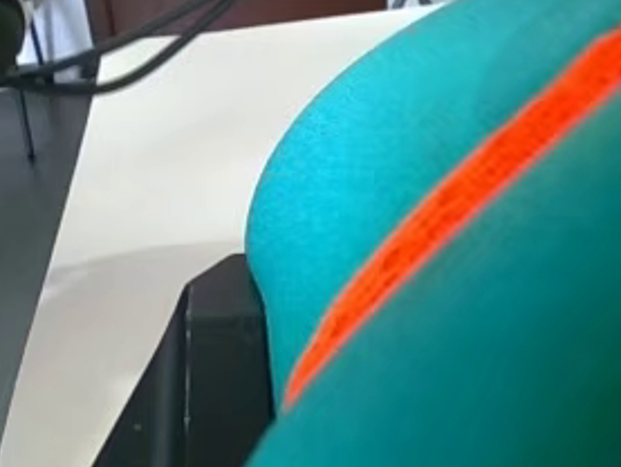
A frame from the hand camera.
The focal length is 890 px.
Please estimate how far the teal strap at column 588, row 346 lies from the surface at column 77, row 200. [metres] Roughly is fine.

approx. 0.42 metres

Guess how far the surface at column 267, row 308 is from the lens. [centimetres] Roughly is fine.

approx. 8 centimetres

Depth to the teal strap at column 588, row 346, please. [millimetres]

approx. 49 millimetres

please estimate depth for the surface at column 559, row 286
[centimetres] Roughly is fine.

approx. 5 centimetres

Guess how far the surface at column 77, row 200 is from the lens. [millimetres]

approx. 450 millimetres

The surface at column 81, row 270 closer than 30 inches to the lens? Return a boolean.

true

